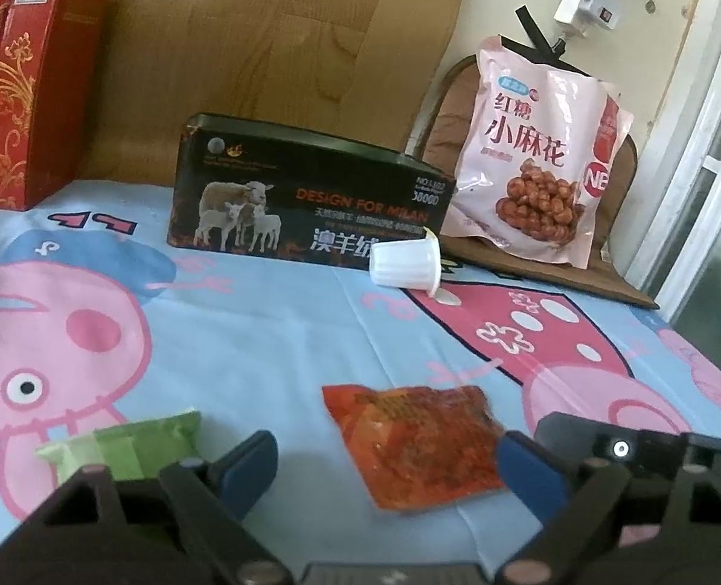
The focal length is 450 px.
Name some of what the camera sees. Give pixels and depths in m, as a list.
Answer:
- white jelly cup (405,262): 0.311 m
- dark sheep-print box (310,198): 0.304 m
- cartoon-print cloth (262,342): 0.221 m
- green snack packet (126,445): 0.120 m
- big pink snack bag (543,152): 0.449 m
- brown board (552,276): 0.442 m

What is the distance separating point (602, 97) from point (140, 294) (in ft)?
1.713

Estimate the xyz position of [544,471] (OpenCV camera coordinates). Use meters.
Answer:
(0.047, 0.046, 0.103)

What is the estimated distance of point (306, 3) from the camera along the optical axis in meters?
0.381

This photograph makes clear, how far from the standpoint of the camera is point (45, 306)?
0.635 ft

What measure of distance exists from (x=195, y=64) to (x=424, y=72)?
23.9 centimetres

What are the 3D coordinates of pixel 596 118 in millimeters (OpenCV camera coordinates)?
(272, -213, 454)

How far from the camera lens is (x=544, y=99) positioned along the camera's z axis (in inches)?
17.50

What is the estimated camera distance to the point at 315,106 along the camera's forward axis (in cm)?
45.0

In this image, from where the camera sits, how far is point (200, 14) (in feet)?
1.179

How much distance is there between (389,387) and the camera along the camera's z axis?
0.218 m

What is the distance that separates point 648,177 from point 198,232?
670 mm

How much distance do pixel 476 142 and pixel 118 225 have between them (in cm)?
36.0

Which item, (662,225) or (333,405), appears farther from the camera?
(662,225)

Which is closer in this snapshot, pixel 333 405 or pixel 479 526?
pixel 479 526

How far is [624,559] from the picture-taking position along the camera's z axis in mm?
51

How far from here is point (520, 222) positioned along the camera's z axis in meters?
0.471

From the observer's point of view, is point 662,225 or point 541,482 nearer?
point 541,482
